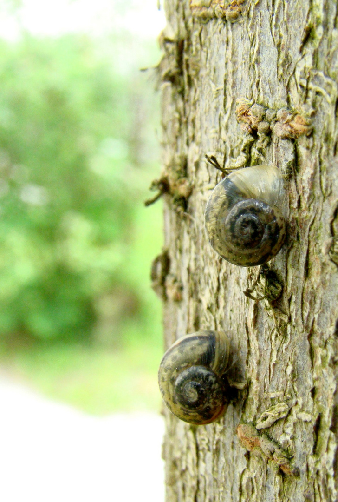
**Question:** At what distance from the camera does the small branch stub at 265,448 appear?
**Answer:** 120 mm

**Question:** How wide do my fingers need to spread to hold the snail shell at 247,215?
**Answer:** 15 mm

**Question:** I'd like to know the width of the small branch stub at 265,448.
**Answer:** 4 mm

**Question:** How long would a straight line from the snail shell at 247,215 to the small branch stub at 265,448 be?
**Answer:** 45 mm

**Question:** Tell me how far into the scene the snail shell at 247,215 sits, measured from the camera.
**Answer:** 112 mm

